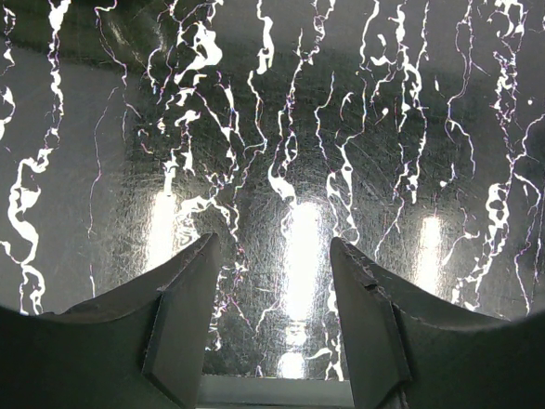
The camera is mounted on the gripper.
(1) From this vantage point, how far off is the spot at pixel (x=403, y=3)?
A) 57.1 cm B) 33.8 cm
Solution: B)
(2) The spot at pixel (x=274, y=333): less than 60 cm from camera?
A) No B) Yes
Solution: B)
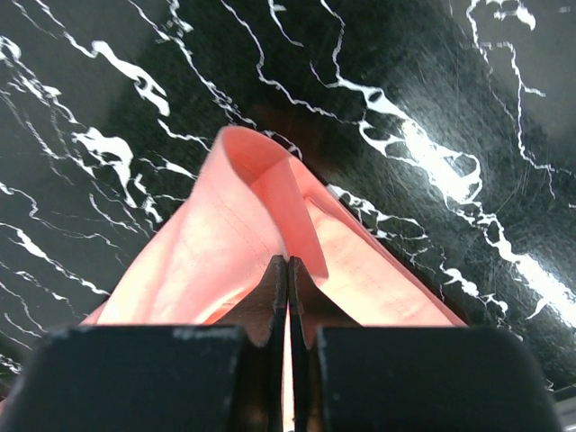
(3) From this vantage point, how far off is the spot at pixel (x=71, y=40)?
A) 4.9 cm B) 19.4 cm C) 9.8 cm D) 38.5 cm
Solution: B)
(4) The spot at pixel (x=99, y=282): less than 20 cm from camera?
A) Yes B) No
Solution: B)
